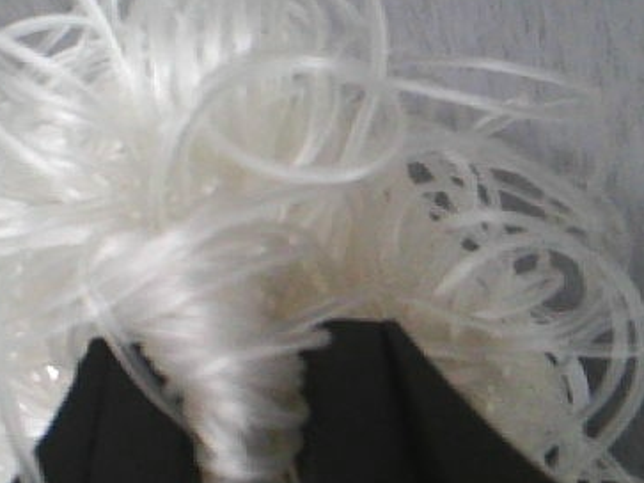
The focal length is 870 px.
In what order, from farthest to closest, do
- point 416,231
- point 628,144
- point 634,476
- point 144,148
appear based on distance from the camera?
point 628,144, point 634,476, point 416,231, point 144,148

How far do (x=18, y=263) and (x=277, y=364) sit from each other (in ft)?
0.159

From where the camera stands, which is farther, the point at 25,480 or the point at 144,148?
the point at 144,148

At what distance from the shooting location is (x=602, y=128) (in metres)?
0.337

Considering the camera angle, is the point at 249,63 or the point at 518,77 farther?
the point at 518,77

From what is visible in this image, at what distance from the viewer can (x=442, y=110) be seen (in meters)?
0.335

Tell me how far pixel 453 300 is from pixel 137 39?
0.066 m

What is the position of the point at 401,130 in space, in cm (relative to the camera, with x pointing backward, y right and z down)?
(-30.0, 2.7, -3.8)

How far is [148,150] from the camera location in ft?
0.407

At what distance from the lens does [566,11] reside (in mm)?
347

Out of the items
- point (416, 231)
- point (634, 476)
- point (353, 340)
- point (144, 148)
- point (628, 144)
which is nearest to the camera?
point (353, 340)

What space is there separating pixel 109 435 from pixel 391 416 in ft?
0.092

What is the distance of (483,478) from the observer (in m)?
0.080

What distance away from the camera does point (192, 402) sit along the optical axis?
0.093m

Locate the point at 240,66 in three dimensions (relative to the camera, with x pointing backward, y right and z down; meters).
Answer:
(-0.128, -0.012, -0.026)

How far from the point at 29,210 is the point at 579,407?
234 mm

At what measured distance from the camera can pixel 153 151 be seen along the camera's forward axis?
0.124 metres

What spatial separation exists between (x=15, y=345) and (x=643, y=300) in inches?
9.86

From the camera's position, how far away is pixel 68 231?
11.9 cm

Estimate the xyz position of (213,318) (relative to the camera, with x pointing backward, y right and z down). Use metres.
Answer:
(-0.101, -0.012, 0.009)

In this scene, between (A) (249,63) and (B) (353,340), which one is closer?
(B) (353,340)

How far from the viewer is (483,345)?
146 mm

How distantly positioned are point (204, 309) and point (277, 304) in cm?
1.4
